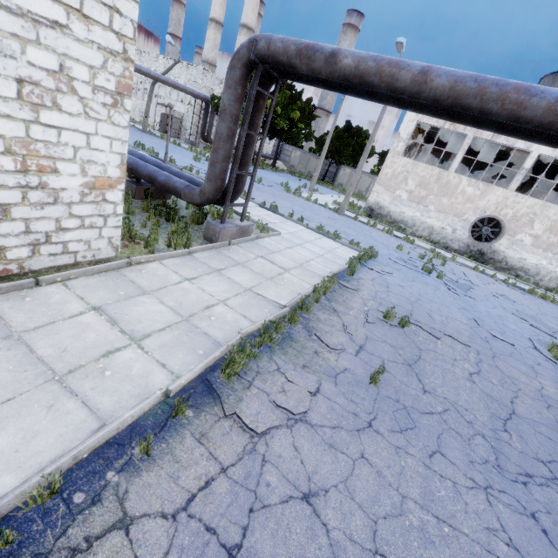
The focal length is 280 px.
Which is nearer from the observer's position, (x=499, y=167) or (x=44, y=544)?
(x=44, y=544)

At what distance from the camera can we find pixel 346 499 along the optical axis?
317 centimetres

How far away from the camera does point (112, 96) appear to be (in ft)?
15.4

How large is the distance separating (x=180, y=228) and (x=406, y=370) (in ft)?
21.6

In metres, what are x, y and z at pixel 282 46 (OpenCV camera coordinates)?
(0.09, -5.20, 6.24)

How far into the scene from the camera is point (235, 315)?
18.5ft

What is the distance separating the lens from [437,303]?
10.2 meters

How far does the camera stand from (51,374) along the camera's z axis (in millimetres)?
3377

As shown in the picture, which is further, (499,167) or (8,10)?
(499,167)

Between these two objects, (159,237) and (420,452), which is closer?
(420,452)

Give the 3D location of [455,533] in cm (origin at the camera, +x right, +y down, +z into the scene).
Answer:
(204, 293, 322)

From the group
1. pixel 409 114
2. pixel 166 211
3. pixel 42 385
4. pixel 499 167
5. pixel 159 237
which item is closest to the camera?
pixel 42 385

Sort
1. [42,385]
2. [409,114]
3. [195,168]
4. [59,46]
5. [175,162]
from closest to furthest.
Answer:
1. [42,385]
2. [59,46]
3. [175,162]
4. [195,168]
5. [409,114]

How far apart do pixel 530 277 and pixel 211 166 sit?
2394 cm

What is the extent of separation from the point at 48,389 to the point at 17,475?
0.97 meters

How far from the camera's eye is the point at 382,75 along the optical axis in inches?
216

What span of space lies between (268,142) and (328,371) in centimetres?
4853

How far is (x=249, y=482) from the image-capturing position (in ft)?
9.87

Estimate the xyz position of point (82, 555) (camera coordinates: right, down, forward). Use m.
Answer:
(-1.54, 2.16, 2.18)

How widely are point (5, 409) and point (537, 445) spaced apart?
7.94 meters

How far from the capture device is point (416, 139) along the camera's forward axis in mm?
29203

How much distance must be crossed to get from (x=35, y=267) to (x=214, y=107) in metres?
29.9

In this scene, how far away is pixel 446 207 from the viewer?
71.4 ft
